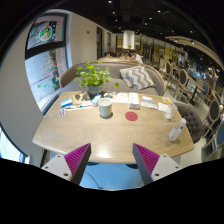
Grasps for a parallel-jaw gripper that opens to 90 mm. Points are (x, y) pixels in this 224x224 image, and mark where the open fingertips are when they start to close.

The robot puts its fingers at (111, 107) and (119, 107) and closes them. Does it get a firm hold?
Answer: No

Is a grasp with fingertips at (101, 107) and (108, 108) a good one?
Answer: No

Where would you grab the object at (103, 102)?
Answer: [[97, 107], [112, 108]]

